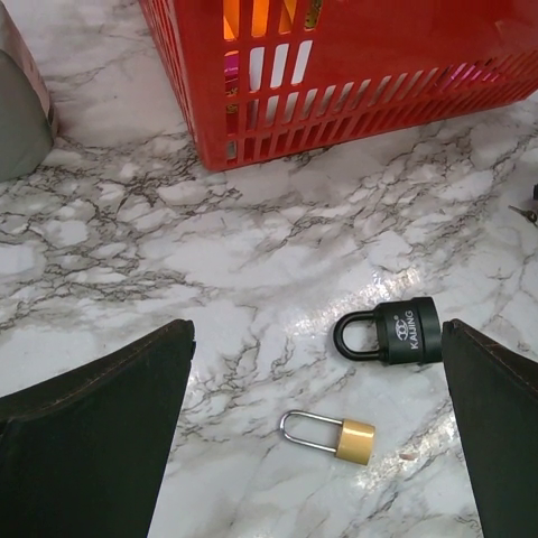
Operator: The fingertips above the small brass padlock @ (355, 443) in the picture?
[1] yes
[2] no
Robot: [1]
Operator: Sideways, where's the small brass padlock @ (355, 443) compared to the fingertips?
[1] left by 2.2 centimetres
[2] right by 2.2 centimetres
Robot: [2]
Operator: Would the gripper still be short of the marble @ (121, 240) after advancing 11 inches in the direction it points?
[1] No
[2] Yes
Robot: [1]
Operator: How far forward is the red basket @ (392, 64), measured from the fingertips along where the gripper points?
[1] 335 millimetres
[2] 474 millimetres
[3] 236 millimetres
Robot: [3]
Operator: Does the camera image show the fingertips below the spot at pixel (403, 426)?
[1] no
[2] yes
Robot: [1]
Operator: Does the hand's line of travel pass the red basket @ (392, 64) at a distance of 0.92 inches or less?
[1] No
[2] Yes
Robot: [1]
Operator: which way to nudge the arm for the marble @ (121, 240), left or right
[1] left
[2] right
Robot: [1]
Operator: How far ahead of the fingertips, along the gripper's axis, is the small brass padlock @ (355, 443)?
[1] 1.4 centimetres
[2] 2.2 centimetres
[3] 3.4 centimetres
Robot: [3]
